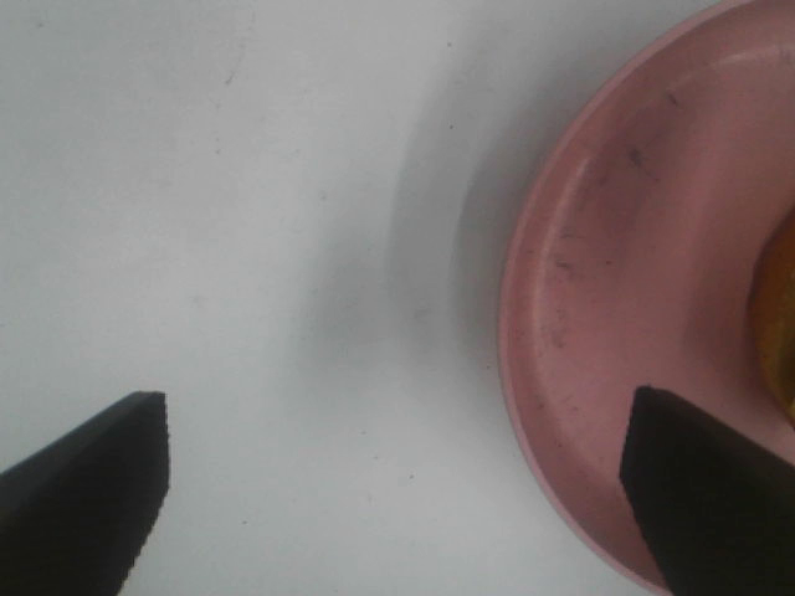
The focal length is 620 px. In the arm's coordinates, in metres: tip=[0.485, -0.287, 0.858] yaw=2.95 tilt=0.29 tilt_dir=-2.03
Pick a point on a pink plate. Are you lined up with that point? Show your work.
Pink plate: pixel (598, 323)
Going straight down, the gripper lands at: (372, 343)
Error right in the picture ~ 0.078 m
Error up in the picture ~ 0.006 m
Picture right, in the arm's axes = (cos(yaw), sin(yaw)) = (cos(2.95), sin(2.95)) = (-0.982, 0.190)
Picture up, in the arm's axes = (-sin(yaw), cos(yaw)) = (-0.190, -0.982)
Move = error right * picture right + error up * picture up = 0.078 * (-0.982, 0.190) + 0.006 * (-0.190, -0.982) = (-0.078, 0.009) m
Goal = tip + move = (0.485, -0.287) + (-0.078, 0.009) = (0.407, -0.278) m
Distance to move = sqrt((-0.078)**2 + 0.009**2) = 0.079 m
Lined up (within 0.02 m)? 0.079 >= 0.02, so no
